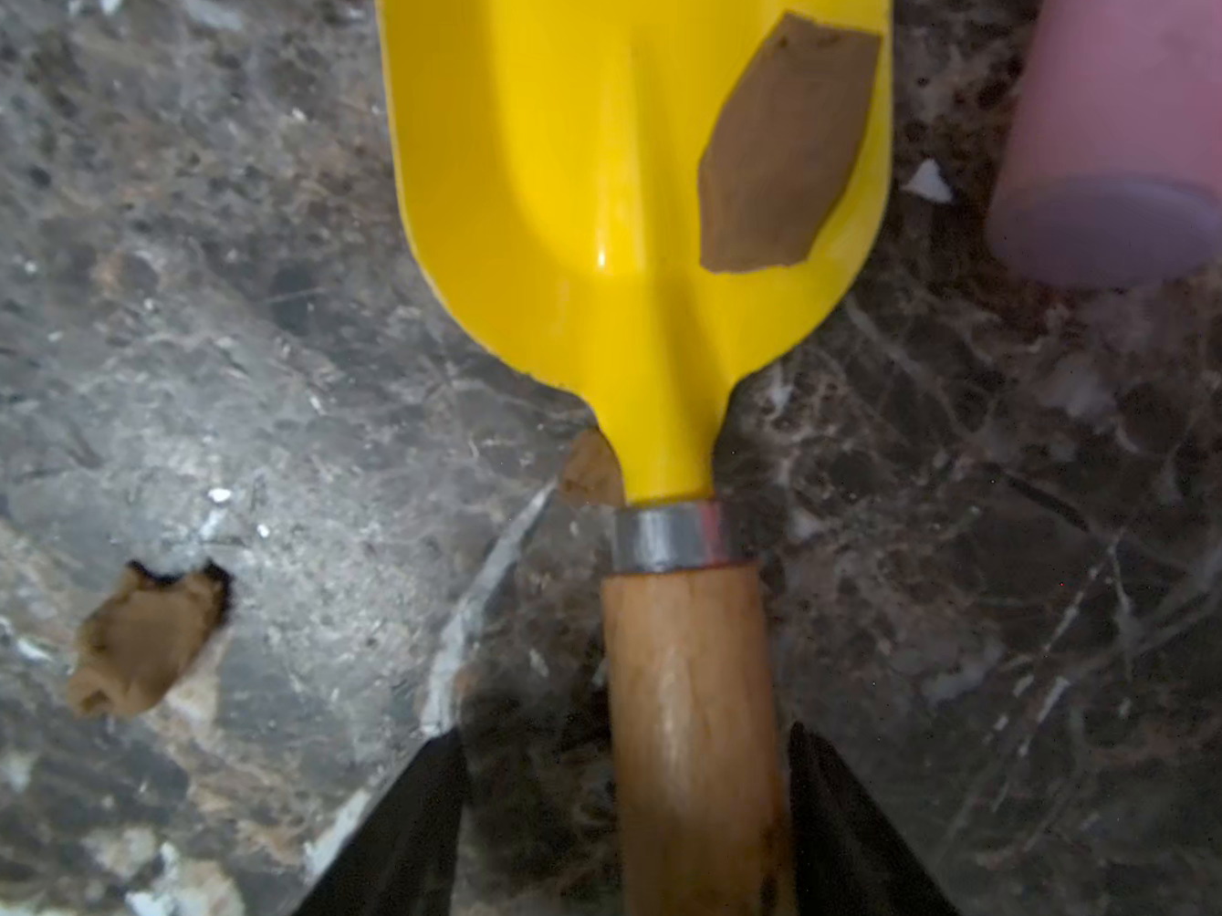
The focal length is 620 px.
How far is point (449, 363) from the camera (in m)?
0.098
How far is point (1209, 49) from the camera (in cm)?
7.3
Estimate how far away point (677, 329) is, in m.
0.092
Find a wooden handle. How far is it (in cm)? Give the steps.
Pixel: (685, 629)
Opposite edges: (615, 767), (777, 752)
Apparent size = sqrt((777 - 615)^2 + (767 - 752)^2) = 163 px
True size: about 2.1 cm
Depth = focal length * true size / apparent size = 620 * 2.1 / 163 = 8.0 cm
